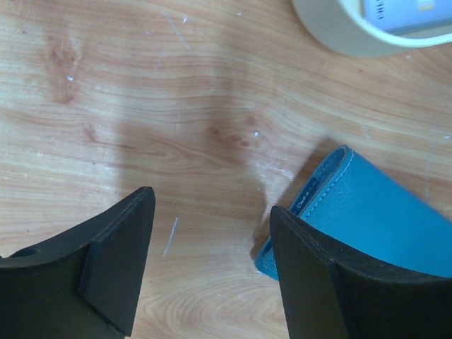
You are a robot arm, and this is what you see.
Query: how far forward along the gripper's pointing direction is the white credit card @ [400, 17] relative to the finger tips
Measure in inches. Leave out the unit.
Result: 2.5
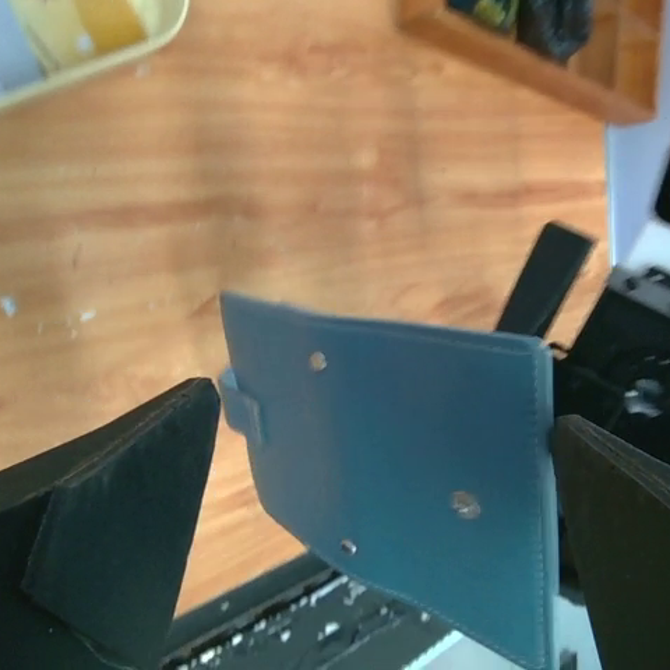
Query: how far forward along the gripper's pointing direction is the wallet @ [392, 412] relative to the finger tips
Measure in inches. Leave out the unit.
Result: 0.8
